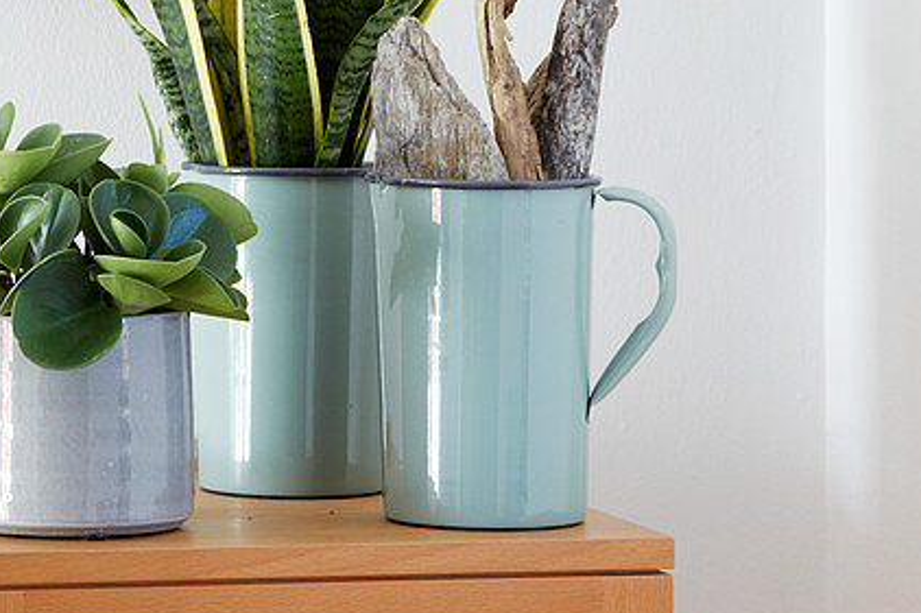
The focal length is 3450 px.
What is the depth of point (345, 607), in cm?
175.4
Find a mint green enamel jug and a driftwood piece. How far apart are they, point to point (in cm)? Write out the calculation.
Mint green enamel jug: at (496, 345), depth ≈ 181.6 cm
Driftwood piece: at (503, 55), depth ≈ 186.7 cm
Gap in the image plane ≈ 15.3 cm
Depth gap = 186.7 - 181.6 = 5.1 cm
Straight-line distance = √(gap in the image plane² + depth gap²) = √(15.3² + 5.1²) = 16.1 cm
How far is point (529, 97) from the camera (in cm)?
190.7
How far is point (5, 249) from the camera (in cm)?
175.6
